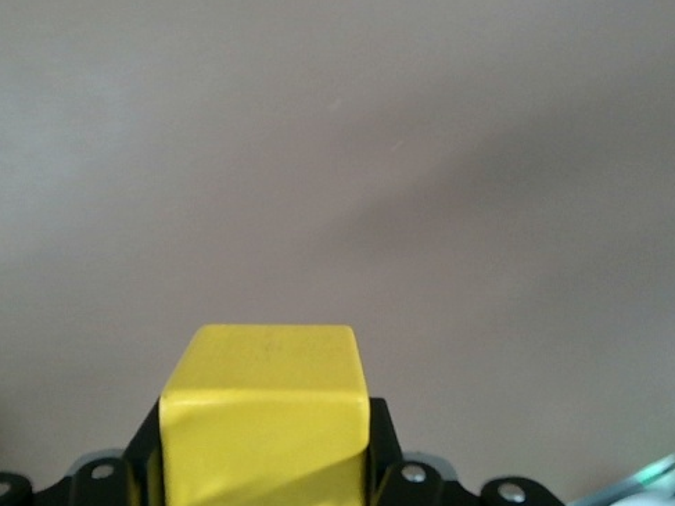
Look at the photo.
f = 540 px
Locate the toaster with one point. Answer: There isn't a toaster in this view.
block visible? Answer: Yes
